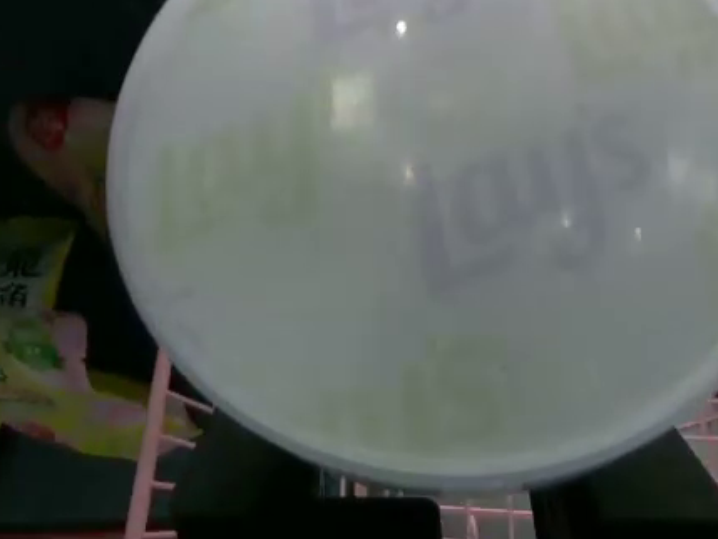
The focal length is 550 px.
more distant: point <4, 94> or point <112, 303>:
point <112, 303>
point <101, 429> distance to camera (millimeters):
408
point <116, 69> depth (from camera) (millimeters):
384
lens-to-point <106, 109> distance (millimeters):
388
